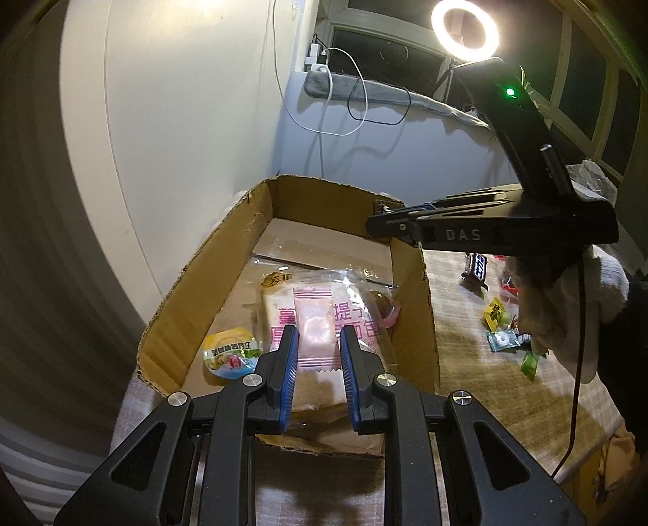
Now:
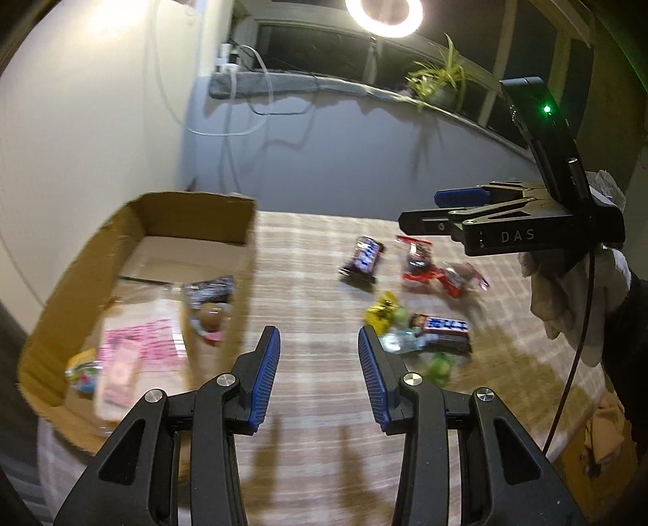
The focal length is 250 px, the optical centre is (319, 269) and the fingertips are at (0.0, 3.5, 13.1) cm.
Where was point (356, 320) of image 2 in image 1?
[475, 318]
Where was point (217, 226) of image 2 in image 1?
[355, 220]
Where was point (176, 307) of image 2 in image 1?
[355, 291]
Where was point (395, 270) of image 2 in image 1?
[494, 282]
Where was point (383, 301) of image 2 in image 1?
[493, 305]
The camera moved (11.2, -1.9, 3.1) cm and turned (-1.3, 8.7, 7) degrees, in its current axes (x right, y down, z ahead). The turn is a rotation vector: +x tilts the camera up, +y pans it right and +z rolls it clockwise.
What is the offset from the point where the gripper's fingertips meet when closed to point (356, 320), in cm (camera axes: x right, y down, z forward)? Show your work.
In image 1: (475, 318)
Lens distortion: too large to triangulate
Depth by eye ≈ 24.1 cm
Right of the camera = (x - centre x) × depth / focal length = (356 - 319) × 24.1 / 250 = 3.6 cm
Down from the camera = (y - centre y) × depth / focal length = (320 - 269) × 24.1 / 250 = 4.9 cm
Offset = (right, down, depth) - fingertips = (3.6, 4.9, 24.1) - (0.0, 3.5, 13.1) = (3.6, 1.4, 11.0) cm
Is that point where the fingertips would close? no
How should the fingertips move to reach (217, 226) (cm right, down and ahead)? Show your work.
In image 1: (355, 220)
Lens distortion: too large to triangulate
Depth by eye ≈ 27.2 cm
Right of the camera ≈ -12.0 cm
Down from the camera ≈ -4.9 cm
Offset = (right, down, depth) - fingertips = (-12.0, -4.9, 27.2) - (0.0, 3.5, 13.1) = (-12.0, -8.4, 14.1) cm
Is that point where the fingertips would close? no
